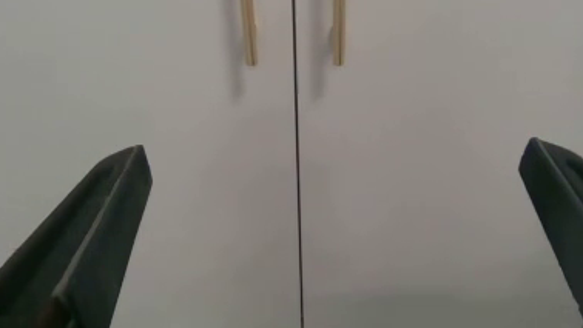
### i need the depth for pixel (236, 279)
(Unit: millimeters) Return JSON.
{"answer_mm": 660}

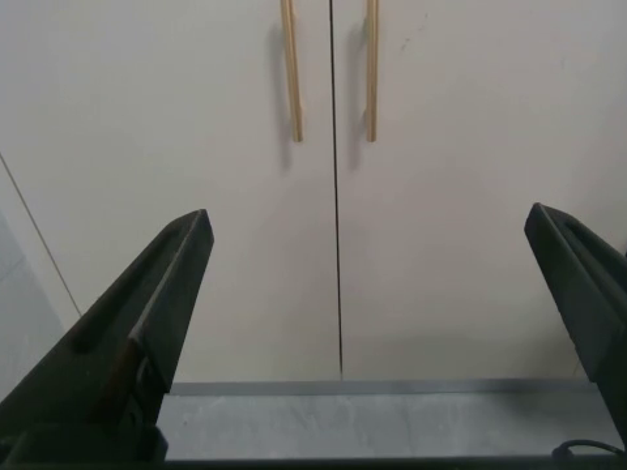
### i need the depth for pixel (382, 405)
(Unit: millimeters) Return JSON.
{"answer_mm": 785}

